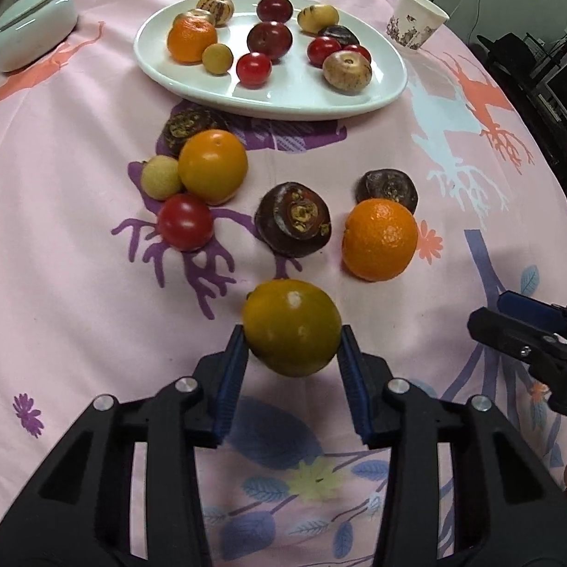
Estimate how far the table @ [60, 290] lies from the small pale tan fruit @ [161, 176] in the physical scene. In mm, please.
about 92mm

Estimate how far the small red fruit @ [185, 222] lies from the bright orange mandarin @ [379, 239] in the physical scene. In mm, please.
about 100mm

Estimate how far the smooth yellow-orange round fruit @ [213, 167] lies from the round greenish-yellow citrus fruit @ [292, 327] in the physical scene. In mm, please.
about 90mm

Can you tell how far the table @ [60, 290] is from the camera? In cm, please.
about 12.8cm

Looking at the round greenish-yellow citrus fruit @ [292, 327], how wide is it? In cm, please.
about 3.8cm

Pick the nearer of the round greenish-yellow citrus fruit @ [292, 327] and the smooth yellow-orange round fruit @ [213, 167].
the round greenish-yellow citrus fruit

